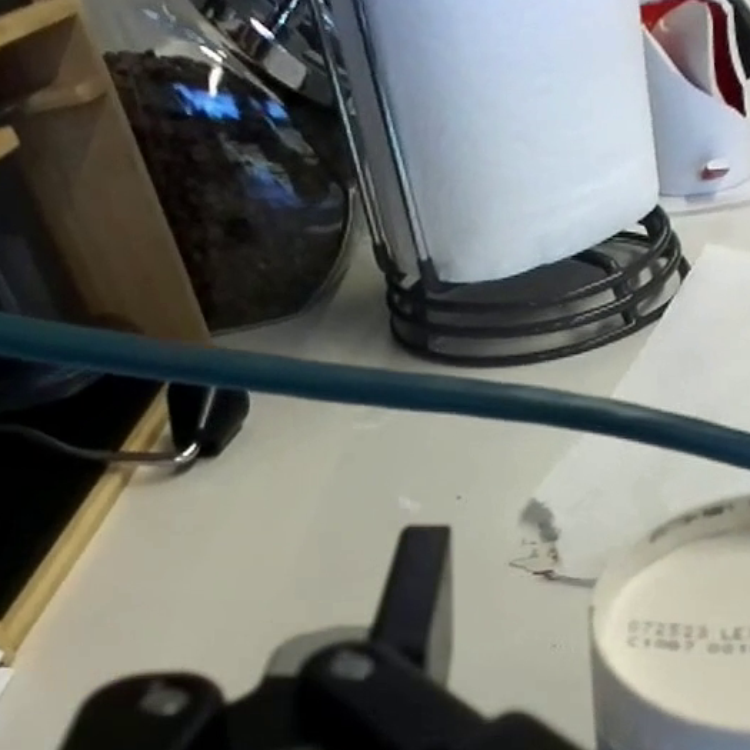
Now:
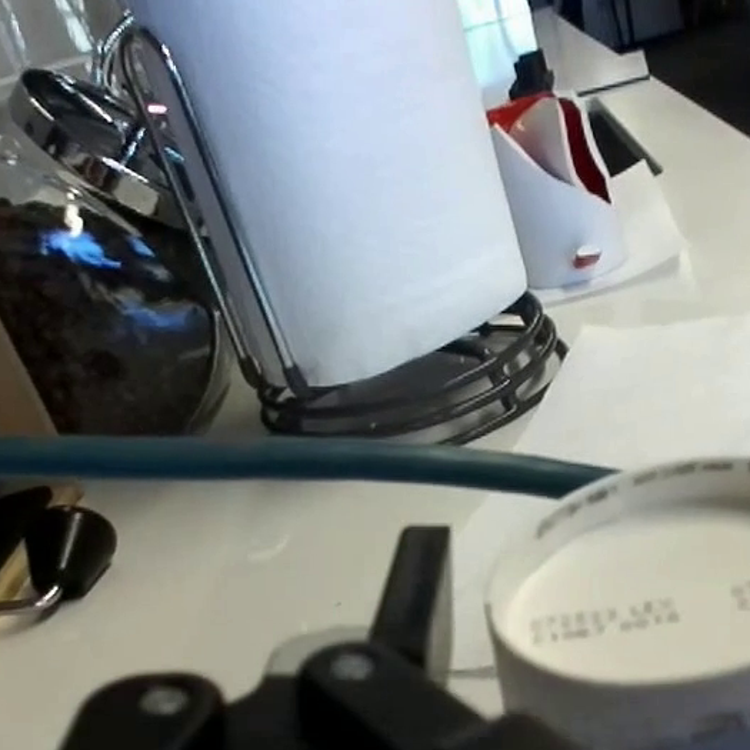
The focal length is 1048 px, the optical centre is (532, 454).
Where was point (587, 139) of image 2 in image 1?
[731, 46]
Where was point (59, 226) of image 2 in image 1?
[202, 85]
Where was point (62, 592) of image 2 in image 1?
[199, 449]
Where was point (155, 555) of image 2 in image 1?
[284, 417]
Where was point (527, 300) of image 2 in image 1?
[657, 215]
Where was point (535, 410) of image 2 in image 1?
[653, 327]
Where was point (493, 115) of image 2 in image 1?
[642, 15]
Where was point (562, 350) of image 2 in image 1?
[684, 268]
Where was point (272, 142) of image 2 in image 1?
[434, 37]
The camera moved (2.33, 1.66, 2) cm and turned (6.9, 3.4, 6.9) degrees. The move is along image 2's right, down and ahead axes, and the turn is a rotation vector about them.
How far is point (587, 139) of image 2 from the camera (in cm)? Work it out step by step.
Match in image 1: (731, 46)
Lens distortion: small
Without the rotation = (731, 46) rotated by (-6.9, -3.4, -6.9) degrees = (620, 172)
Shift in x = 620 - 587 = 33 px
Pixels from centre = 620 - 532 = 88 px
Depth = (focal length * move right - pixels from centre * move ahead) / shift = (1048 * 2.33 - 88 * 2) / 33 = (2441.84 - 176) / 33 = 2265.84 / 33 = 68.7 cm
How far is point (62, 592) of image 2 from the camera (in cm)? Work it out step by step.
Match in image 1: (199, 449)
Lens distortion: small
Without the rotation = (199, 449) rotated by (-6.9, -3.4, -6.9) degrees = (135, 622)
Shift in x = 135 - 62 = 73 px
Pixels from centre = 135 - 532 = -397 px
Depth = (focal length * move right - pixels from centre * move ahead) / shift = (1048 * 2.33 - (-397) * 2) / 73 = (2441.84 - (-794)) / 73 = 3235.84 / 73 = 44.3 cm
